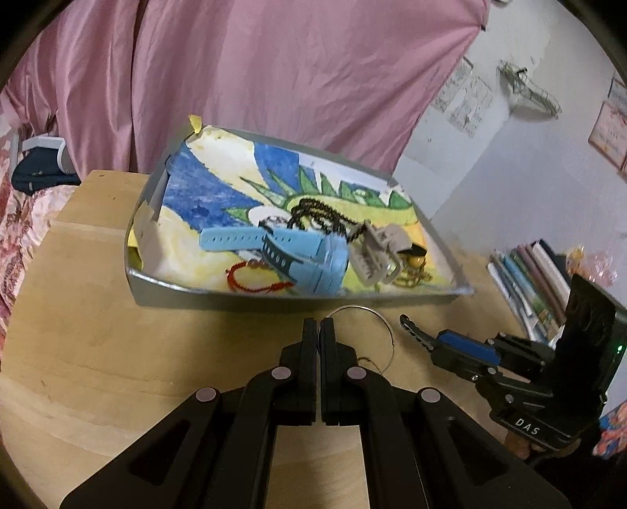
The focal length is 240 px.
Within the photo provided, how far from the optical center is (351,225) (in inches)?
11.11

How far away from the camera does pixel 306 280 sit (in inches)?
6.63

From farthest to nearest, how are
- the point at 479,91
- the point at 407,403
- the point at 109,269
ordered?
the point at 479,91 → the point at 109,269 → the point at 407,403

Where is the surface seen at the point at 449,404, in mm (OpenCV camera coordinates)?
(43, 44, 58)

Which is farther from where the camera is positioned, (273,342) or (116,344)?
(273,342)

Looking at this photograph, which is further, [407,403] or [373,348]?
[373,348]

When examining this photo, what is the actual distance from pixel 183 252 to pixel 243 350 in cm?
8.3

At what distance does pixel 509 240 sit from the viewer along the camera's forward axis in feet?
2.61

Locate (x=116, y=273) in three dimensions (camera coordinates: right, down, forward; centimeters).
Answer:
(-14.3, 0.7, 13.0)

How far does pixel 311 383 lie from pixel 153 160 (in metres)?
0.79

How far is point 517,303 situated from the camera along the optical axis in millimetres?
395

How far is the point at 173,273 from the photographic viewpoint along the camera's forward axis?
0.14 metres

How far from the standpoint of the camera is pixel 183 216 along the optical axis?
178 mm

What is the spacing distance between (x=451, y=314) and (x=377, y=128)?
2.232 ft

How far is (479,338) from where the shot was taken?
26.6 centimetres

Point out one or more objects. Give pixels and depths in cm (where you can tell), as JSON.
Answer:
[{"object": "thin silver ring", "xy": [368, 309]}, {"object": "grey tray", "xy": [234, 297], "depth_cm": 13.2}, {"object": "blue watch", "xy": [313, 255]}, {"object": "round wooden table", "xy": [98, 345]}]

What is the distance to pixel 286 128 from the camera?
2.180 ft

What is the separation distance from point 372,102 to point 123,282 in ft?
2.54
